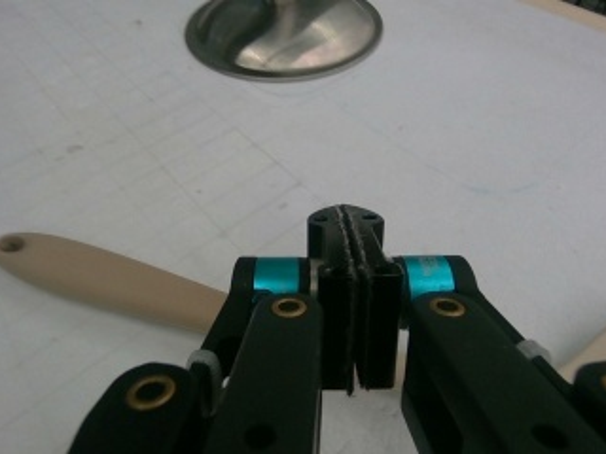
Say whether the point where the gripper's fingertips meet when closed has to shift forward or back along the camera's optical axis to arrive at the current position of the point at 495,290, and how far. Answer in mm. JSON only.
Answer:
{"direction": "forward", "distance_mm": 61}

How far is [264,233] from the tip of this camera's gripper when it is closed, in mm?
84

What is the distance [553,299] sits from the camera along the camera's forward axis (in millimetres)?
170

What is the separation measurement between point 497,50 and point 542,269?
18.2cm

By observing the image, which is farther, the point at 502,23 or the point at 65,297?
the point at 502,23

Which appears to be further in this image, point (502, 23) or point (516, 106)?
point (502, 23)

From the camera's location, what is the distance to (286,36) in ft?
0.94

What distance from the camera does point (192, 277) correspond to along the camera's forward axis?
0.587 ft

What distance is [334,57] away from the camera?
0.27 meters

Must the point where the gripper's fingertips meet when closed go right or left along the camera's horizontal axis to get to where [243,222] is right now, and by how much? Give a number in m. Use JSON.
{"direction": "left", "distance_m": 0.036}

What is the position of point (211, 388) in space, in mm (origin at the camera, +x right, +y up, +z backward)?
(-14, -25, -64)

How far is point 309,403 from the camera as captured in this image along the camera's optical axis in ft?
0.16

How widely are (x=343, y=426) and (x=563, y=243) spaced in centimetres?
13.0

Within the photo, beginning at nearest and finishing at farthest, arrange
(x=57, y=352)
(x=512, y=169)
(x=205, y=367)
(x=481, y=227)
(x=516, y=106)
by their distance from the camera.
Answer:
(x=205, y=367) → (x=57, y=352) → (x=481, y=227) → (x=512, y=169) → (x=516, y=106)

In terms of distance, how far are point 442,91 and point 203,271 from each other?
0.18 metres

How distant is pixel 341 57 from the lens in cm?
27.3

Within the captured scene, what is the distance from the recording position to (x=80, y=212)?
20.2 centimetres

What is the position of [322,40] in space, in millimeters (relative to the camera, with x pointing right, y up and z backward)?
(14, 129, -284)

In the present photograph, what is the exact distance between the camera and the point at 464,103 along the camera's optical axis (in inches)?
9.86

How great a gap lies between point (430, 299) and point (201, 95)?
0.23 meters

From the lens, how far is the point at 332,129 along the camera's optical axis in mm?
237

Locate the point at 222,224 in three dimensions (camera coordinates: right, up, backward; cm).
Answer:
(-3.8, 0.1, -19.6)

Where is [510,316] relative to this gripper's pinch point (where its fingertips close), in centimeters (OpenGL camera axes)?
(7.6, -3.0, -5.4)

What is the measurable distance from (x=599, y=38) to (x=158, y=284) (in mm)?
339

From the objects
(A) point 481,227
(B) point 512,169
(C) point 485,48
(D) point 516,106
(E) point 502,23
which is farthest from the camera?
(E) point 502,23

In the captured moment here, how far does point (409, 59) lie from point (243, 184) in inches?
6.12

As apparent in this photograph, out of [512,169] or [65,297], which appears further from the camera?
[512,169]
